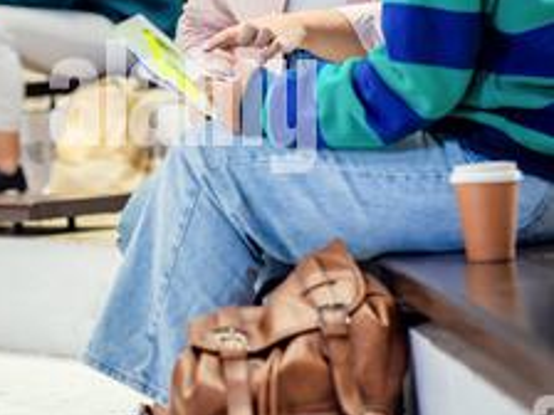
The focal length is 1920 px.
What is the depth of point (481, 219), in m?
2.451
